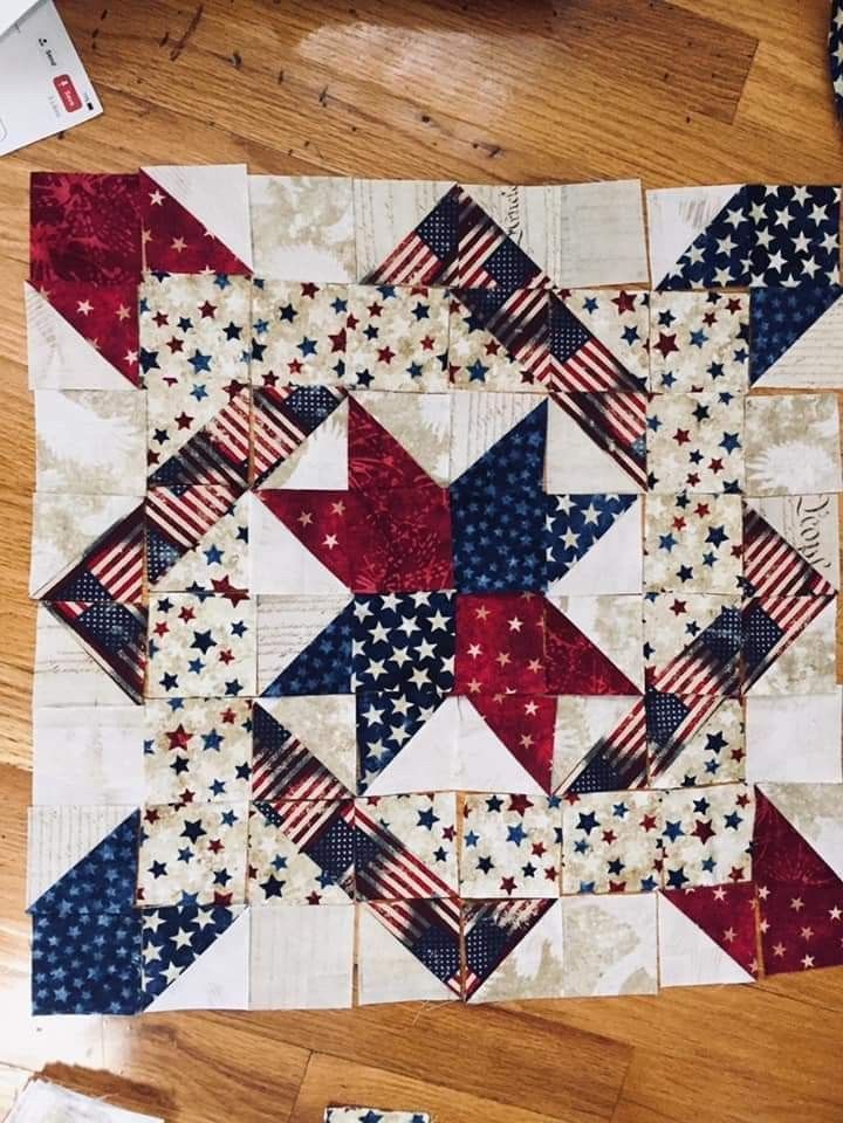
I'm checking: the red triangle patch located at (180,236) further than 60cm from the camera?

Yep

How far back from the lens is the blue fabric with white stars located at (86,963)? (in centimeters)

96.9

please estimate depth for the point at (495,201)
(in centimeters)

97.7

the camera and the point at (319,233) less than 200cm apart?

Yep

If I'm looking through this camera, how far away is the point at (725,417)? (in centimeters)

99.2

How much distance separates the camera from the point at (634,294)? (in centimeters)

98.5

